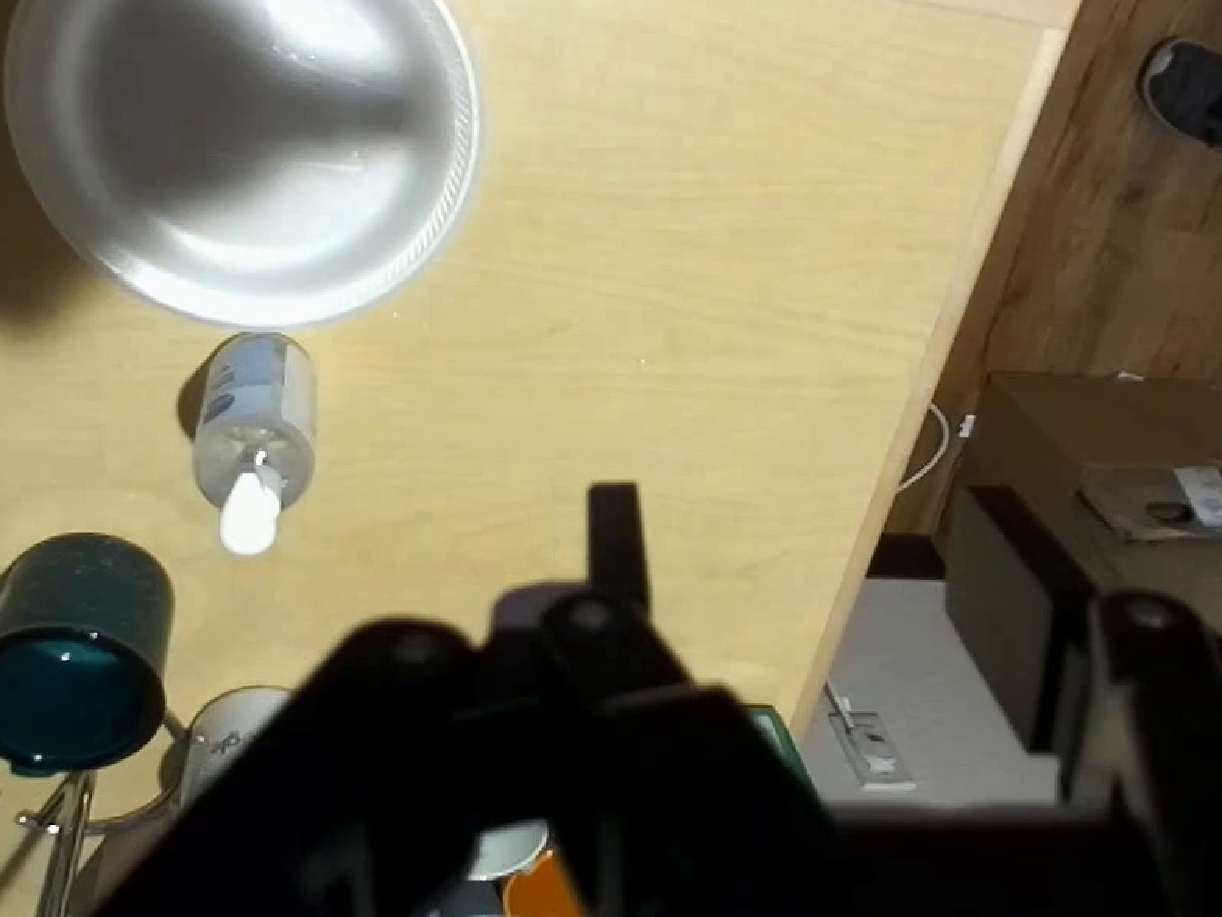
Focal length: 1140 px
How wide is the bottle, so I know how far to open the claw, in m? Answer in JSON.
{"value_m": 0.055}
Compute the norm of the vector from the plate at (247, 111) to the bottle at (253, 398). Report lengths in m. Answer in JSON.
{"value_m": 0.142}
